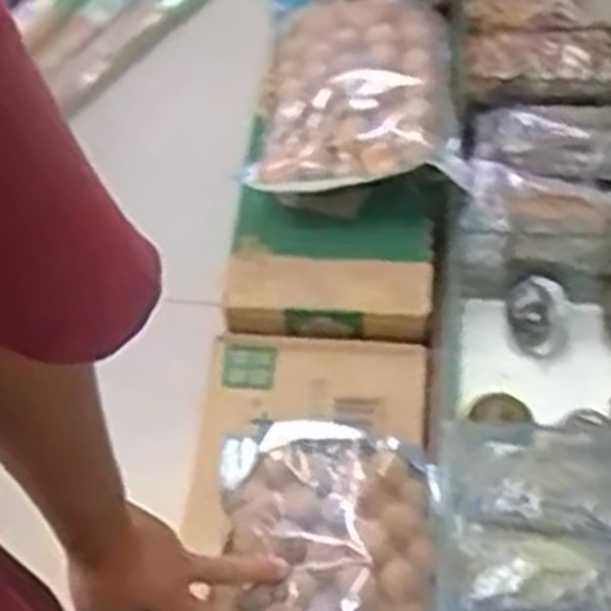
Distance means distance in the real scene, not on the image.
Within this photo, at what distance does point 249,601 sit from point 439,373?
31.3 centimetres

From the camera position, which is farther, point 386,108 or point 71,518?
point 386,108

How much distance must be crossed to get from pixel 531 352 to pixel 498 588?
11.52 inches

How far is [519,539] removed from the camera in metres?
0.845

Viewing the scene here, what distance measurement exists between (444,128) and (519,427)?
0.320 m

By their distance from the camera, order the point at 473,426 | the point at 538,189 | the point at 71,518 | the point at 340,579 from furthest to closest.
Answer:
the point at 538,189 > the point at 473,426 > the point at 340,579 > the point at 71,518

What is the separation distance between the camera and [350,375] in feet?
3.423

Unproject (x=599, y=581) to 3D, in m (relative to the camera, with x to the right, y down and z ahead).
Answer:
(0.219, 0.206, 0.823)

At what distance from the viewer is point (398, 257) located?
106.4 centimetres

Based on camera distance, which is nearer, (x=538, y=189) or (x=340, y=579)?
(x=340, y=579)

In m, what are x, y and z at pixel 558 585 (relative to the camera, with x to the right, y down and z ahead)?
(0.188, 0.209, 0.824)

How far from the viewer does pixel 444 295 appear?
3.411 ft

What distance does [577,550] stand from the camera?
0.836 m

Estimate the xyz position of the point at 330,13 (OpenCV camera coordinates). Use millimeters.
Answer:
(27, -308, 1172)

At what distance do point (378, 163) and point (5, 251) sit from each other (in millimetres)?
703

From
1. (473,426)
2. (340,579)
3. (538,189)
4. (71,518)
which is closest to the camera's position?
(71,518)

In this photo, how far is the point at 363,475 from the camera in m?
0.859

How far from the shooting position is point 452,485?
0.901 meters

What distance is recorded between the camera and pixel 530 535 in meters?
0.845

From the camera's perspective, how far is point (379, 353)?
1039 mm

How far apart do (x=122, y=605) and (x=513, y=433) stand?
0.358 meters

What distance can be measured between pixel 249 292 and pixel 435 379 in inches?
7.56
